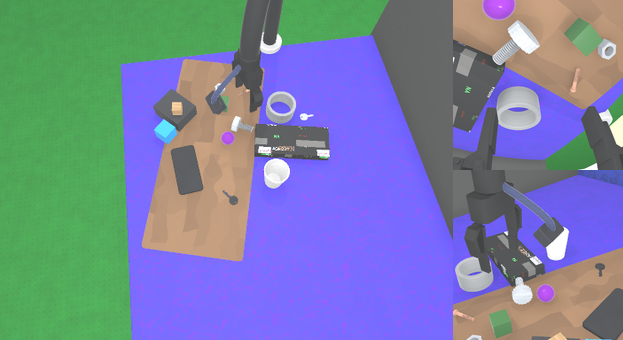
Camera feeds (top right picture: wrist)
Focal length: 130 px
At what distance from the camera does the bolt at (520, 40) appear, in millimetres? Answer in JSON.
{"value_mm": 154}
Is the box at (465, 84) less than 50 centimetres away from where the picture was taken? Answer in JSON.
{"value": true}
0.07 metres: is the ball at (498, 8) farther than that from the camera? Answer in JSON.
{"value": true}
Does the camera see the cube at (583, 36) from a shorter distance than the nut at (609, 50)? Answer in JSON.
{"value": true}
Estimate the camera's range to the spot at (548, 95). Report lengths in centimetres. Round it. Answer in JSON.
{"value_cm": 29}
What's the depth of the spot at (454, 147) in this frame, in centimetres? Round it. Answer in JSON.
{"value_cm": 46}
